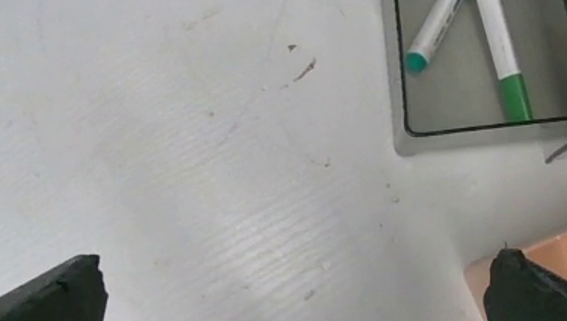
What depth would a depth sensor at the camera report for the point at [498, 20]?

I'd estimate 34.9 cm.

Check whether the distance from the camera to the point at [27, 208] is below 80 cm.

yes

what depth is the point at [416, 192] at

Approximately 35.8 cm.

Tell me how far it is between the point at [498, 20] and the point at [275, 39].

Approximately 12.5 cm.

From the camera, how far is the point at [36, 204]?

About 37.0 cm from the camera.

